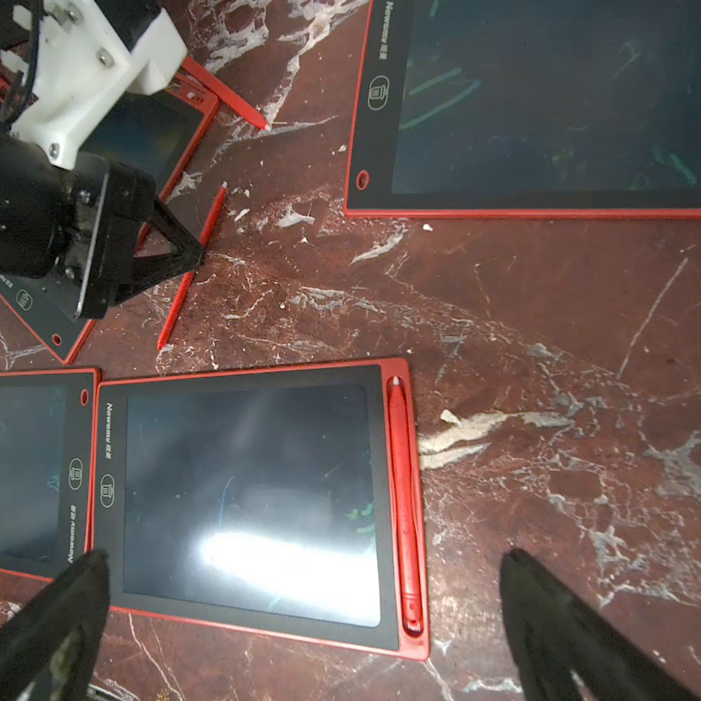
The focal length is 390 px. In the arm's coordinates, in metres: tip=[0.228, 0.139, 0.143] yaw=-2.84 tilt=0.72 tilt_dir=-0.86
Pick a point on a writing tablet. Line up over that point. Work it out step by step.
Writing tablet: at (258, 495)
Spot straight below the gripper: (381, 490)
Offset right in the image ~ -0.074 m
Offset up in the image ~ -0.007 m
Image right, in the arm's axes = (cos(yaw), sin(yaw)) = (cos(-2.84), sin(-2.84)) = (-0.955, -0.297)
Image up, in the arm's axes = (-sin(yaw), cos(yaw)) = (0.297, -0.955)
Move = offset right * image right + offset up * image up = -0.074 * (-0.955, -0.297) + (-0.007) * (0.297, -0.955) = (0.069, 0.029) m
New position = tip + move = (0.228, 0.139) + (0.069, 0.029) = (0.297, 0.168) m
Distance to move = sqrt(0.069**2 + 0.029**2) = 0.075 m
Lined up before moving (within 0.02 m)? 0.075 >= 0.02, so no
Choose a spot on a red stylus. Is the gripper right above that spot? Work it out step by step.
Red stylus: at (219, 200)
Spot straight below the gripper: (381, 490)
Offset right in the image ~ -0.107 m
Offset up in the image ~ 0.177 m
Image right, in the arm's axes = (cos(yaw), sin(yaw)) = (cos(-2.84), sin(-2.84)) = (-0.955, -0.297)
Image up, in the arm's axes = (-sin(yaw), cos(yaw)) = (0.297, -0.955)
Move = offset right * image right + offset up * image up = -0.107 * (-0.955, -0.297) + 0.177 * (0.297, -0.955) = (0.155, -0.137) m
New position = tip + move = (0.228, 0.139) + (0.155, -0.137) = (0.383, 0.002) m
Distance to move = sqrt(0.155**2 + (-0.137)**2) = 0.207 m
Lined up (within 0.02 m)? 0.207 >= 0.02, so no
